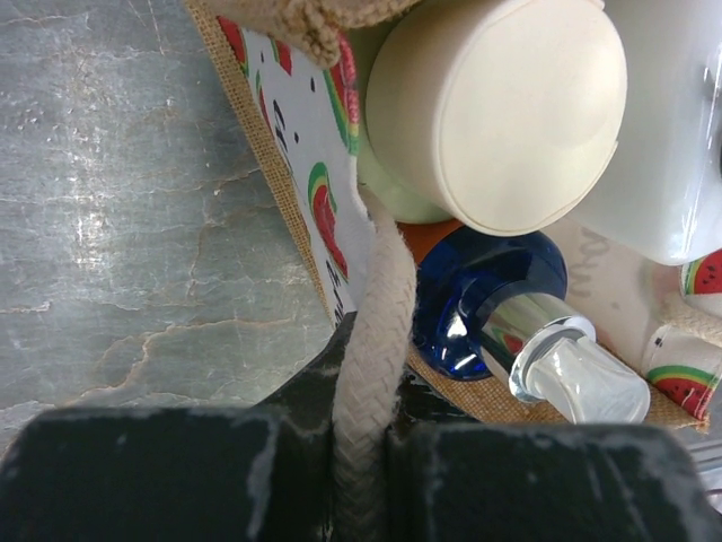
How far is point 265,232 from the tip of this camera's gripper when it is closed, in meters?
0.11

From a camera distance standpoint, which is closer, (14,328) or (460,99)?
(460,99)

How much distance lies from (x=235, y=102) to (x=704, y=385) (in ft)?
0.79

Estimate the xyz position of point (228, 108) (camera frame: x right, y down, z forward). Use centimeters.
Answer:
(-6.5, -7.5, 20.5)

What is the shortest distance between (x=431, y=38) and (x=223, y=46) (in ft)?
0.45

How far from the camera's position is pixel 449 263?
0.13m

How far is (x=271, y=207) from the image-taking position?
0.23 meters

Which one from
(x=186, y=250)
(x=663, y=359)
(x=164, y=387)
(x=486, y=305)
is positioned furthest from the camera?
(x=164, y=387)

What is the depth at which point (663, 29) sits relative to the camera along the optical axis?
0.293 ft

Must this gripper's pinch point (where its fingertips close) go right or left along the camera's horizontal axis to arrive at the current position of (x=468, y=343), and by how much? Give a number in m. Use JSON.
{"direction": "right", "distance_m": 0.032}

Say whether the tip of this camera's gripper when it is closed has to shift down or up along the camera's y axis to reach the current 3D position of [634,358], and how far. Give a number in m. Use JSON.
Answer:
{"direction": "down", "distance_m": 0.024}

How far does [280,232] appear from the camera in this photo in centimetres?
24.3

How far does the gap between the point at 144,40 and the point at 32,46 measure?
1.60 inches

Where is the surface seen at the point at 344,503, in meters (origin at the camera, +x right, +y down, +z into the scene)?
(-0.003, 0.034, 0.064)

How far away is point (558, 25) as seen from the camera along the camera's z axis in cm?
7.3

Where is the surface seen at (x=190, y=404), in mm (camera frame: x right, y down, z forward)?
(-111, 84, 273)

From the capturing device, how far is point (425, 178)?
0.09 meters

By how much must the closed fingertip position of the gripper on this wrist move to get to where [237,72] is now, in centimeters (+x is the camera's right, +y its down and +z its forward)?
(-5.4, -10.4, 3.9)

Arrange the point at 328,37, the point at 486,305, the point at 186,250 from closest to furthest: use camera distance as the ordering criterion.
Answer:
the point at 328,37, the point at 486,305, the point at 186,250

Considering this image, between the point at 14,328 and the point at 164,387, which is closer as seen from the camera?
the point at 14,328

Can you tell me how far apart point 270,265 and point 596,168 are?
18.9 cm

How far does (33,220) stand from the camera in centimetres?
19.7

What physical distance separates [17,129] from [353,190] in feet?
0.58

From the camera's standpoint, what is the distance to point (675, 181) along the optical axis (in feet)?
0.34

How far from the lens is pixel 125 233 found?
0.21 meters

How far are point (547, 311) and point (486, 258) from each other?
0.02m

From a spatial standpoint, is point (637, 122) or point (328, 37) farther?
point (637, 122)
